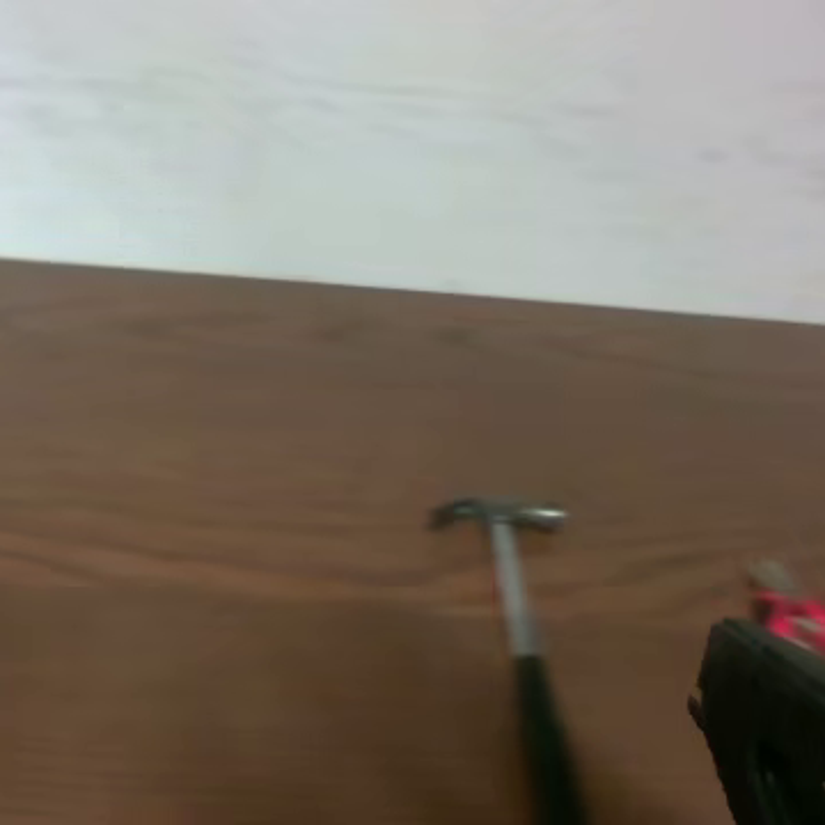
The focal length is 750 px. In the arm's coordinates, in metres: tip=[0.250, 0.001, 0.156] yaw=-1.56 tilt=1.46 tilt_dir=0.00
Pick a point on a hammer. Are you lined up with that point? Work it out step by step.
Hammer: at (509, 514)
Where the gripper would land if it went straight down: below the image
Error right in the image ≈ 0.095 m
Error up in the image ≈ 0.232 m
Image right, in the arm's axes = (cos(yaw), sin(yaw)) = (cos(-1.56), sin(-1.56)) = (0.011, -1.000)
Image up, in the arm's axes = (-sin(yaw), cos(yaw)) = (1.000, 0.011)
Move = error right × image right + error up × image up = 0.095 × (0.011, -1.000) + 0.232 × (1.000, 0.011) = (0.233, -0.092) m
New position = tip + move = (0.250, 0.001) + (0.233, -0.092) = (0.483, -0.091) m
Distance to move = √(0.233² + (-0.092)²) = 0.251 m
Lined up (within 0.02 m)? 0.251 ≥ 0.02, so no
